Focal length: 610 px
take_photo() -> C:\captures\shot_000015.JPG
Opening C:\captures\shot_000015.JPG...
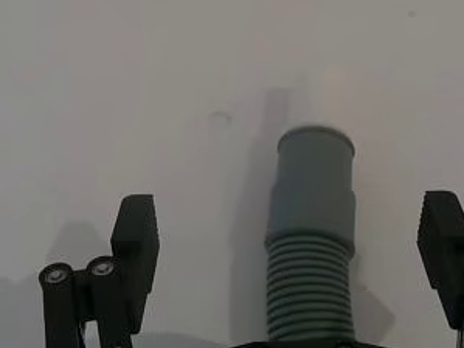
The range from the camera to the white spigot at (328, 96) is 21.7 cm.
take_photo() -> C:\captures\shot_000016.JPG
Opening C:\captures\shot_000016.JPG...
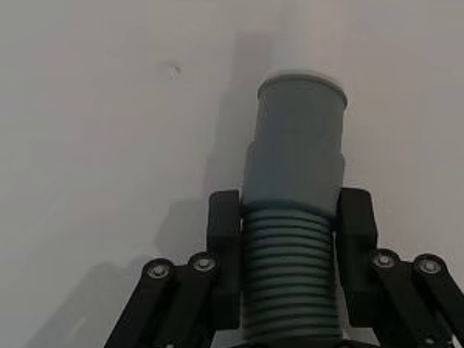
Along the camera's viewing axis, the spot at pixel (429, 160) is 16.8 cm out.
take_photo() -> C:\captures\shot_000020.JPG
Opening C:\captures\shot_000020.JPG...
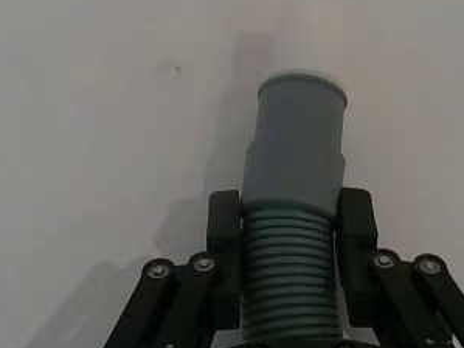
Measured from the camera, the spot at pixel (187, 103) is 18.7 cm away.
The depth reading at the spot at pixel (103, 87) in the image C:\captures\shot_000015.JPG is 22.4 cm.
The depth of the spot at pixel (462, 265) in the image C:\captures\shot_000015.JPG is 14.2 cm.
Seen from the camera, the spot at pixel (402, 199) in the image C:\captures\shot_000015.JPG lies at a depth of 19.6 cm.
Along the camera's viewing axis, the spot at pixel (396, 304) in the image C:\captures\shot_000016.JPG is 12.8 cm out.
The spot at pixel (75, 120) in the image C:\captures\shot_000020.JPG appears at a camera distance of 18.4 cm.
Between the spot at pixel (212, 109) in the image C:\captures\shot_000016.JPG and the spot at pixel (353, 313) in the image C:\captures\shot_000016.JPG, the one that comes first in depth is the spot at pixel (353, 313) in the image C:\captures\shot_000016.JPG.
